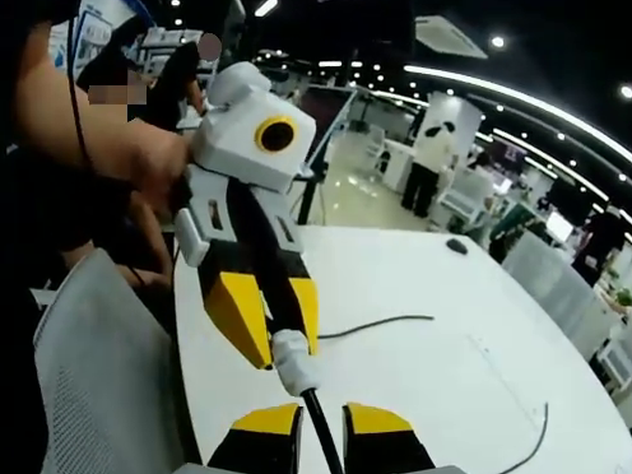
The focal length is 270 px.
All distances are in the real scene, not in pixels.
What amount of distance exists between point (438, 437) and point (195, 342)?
0.398m

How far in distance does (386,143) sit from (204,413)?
465.0 centimetres

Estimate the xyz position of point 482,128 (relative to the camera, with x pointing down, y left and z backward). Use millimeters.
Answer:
(-2769, -3948, -5234)

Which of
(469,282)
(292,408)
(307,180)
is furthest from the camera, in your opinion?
(469,282)

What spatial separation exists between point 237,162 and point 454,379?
19.45 inches

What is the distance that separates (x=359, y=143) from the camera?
17.591 ft

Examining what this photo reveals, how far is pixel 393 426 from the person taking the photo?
7.4 cm

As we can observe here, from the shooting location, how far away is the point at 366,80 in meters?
5.554

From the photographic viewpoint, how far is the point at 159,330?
0.342 meters

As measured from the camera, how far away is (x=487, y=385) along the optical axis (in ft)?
1.317

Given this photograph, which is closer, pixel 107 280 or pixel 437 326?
pixel 107 280

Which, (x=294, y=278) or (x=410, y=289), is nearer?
(x=294, y=278)

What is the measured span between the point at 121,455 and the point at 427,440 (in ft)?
1.306

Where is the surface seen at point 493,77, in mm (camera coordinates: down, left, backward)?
(-2774, -2882, -3147)

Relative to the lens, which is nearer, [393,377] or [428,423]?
[428,423]

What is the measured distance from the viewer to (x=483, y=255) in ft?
3.338

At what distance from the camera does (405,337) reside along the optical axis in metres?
0.472

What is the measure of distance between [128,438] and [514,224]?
2.882m

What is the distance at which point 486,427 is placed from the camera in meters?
0.312

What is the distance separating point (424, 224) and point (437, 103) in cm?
349.4

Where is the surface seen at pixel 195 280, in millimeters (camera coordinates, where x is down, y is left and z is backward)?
(75, 219, -451)

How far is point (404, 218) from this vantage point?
3.410m

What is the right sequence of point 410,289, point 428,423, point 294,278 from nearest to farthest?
point 294,278, point 428,423, point 410,289
